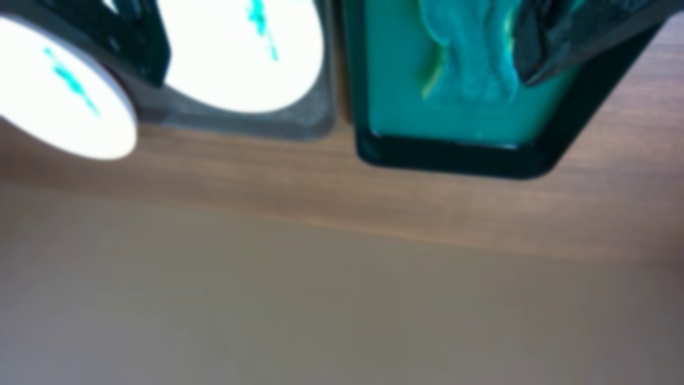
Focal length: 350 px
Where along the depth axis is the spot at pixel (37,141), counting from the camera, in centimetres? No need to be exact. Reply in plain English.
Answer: Judging by eye, the spot at pixel (37,141) is 54 centimeters from the camera.
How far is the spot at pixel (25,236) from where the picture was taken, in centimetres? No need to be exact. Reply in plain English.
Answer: From the lens, the spot at pixel (25,236) is about 65 centimeters away.
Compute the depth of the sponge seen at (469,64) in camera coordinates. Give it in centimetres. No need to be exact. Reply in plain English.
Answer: From the viewpoint of this photo, the sponge seen at (469,64) is 25 centimeters away.
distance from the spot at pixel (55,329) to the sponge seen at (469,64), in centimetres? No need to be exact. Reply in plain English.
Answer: Taking depth into account, the spot at pixel (55,329) and the sponge seen at (469,64) are 71 centimeters apart.
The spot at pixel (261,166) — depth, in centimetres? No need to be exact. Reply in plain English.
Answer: The estimated depth of the spot at pixel (261,166) from the camera is 48 centimeters.
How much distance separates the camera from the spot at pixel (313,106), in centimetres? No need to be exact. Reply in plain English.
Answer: In camera coordinates, the spot at pixel (313,106) has a depth of 36 centimeters.
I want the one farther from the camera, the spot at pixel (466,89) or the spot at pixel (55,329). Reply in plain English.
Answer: In this photo, of the spot at pixel (466,89) and the spot at pixel (55,329), the more distant one is the spot at pixel (55,329).
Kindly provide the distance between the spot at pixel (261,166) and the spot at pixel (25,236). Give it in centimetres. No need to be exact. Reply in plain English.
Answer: Between the spot at pixel (261,166) and the spot at pixel (25,236), the distance is 53 centimeters.
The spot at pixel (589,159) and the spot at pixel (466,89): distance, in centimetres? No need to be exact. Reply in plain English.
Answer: Measured point to point, the spot at pixel (589,159) and the spot at pixel (466,89) are 19 centimeters apart.
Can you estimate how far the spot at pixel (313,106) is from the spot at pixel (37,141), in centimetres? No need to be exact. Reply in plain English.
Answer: From the spot at pixel (37,141) to the spot at pixel (313,106) it is 48 centimeters.
